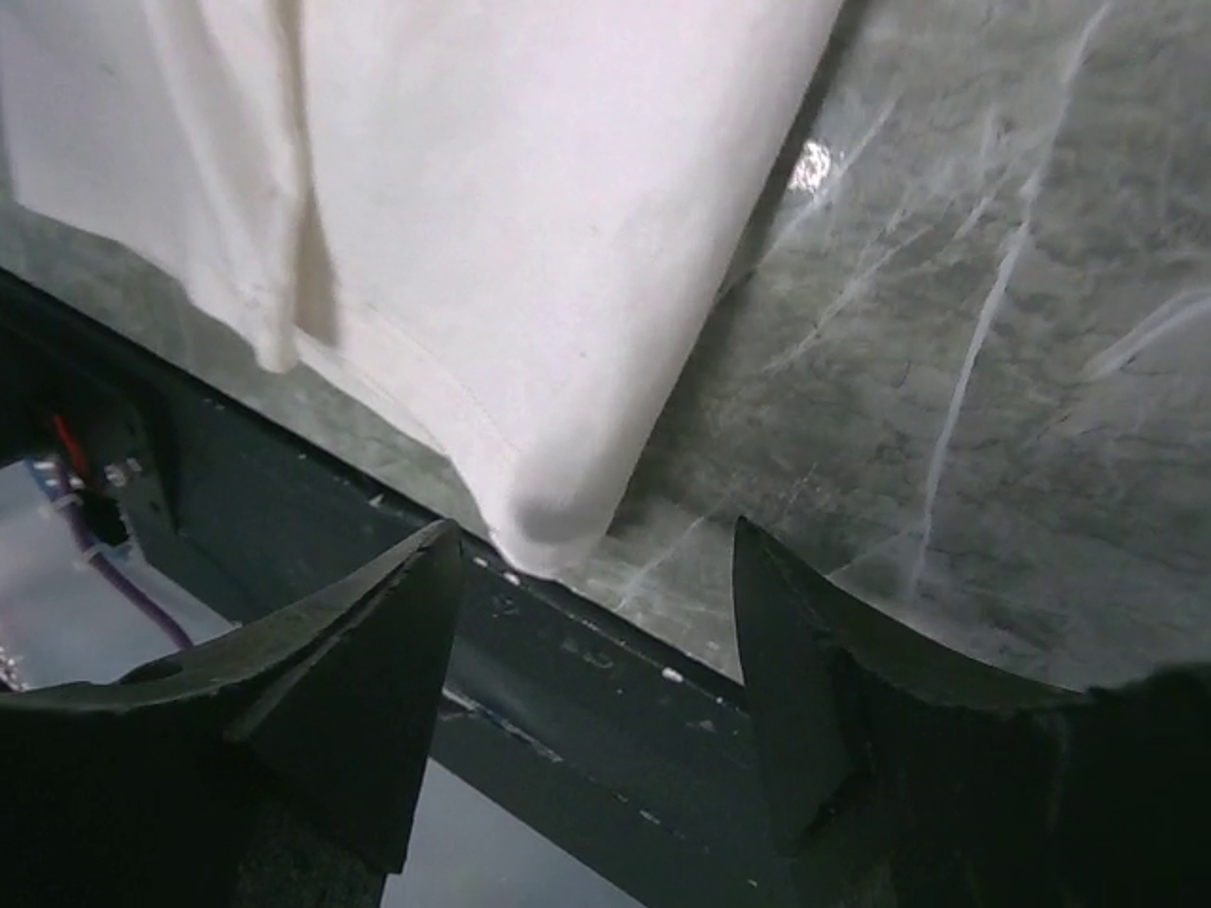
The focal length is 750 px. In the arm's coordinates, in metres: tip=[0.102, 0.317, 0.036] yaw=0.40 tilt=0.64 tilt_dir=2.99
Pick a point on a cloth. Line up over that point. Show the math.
Cloth: at (464, 207)
Going straight down, the gripper lands at: (658, 482)
Error right in the picture ≈ -0.045 m
Error up in the picture ≈ 0.056 m
Picture right, in the arm's axes = (cos(yaw), sin(yaw)) = (cos(0.40), sin(0.40)) = (0.921, 0.389)
Picture up, in the arm's axes = (-sin(yaw), cos(yaw)) = (-0.389, 0.921)
Move = error right * picture right + error up * picture up = -0.045 * (0.921, 0.389) + 0.056 * (-0.389, 0.921) = (-0.063, 0.034) m
New position = tip + move = (0.102, 0.317) + (-0.063, 0.034) = (0.039, 0.351) m
Distance to move = sqrt((-0.063)^2 + 0.034^2) = 0.072 m
Already lined up (within 0.02 m)? 0.072 >= 0.02, so no
